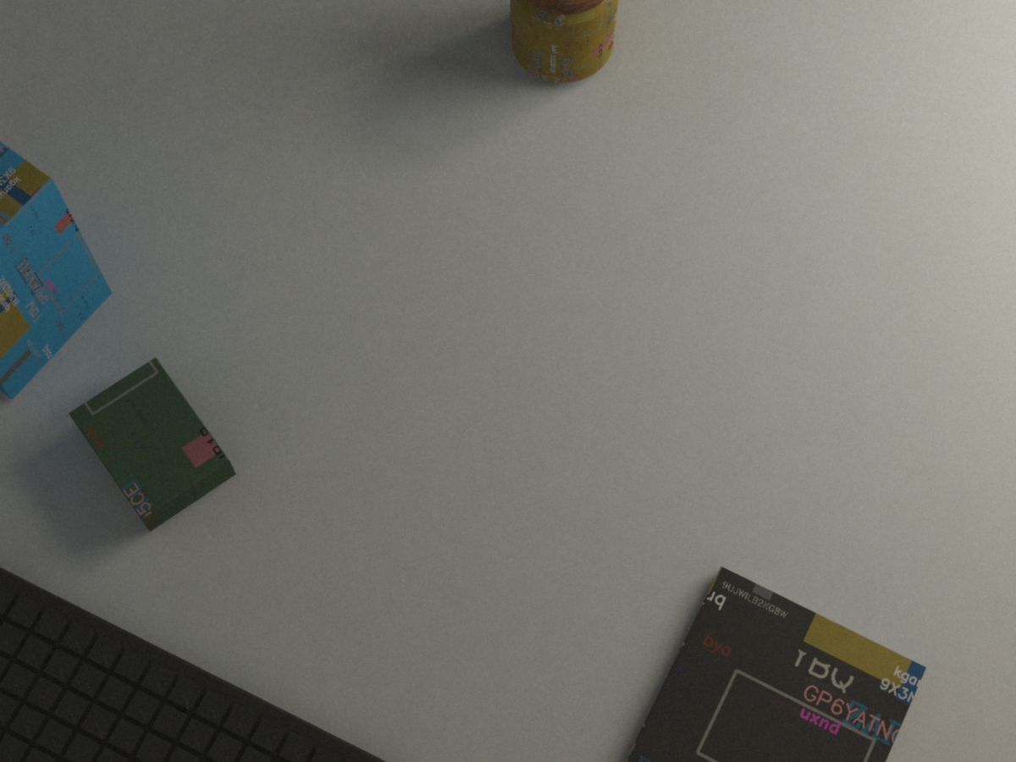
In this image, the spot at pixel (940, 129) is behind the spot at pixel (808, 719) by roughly 16.7 cm.
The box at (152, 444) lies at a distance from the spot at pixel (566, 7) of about 39.0 cm.
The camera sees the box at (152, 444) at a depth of 105.0 cm.
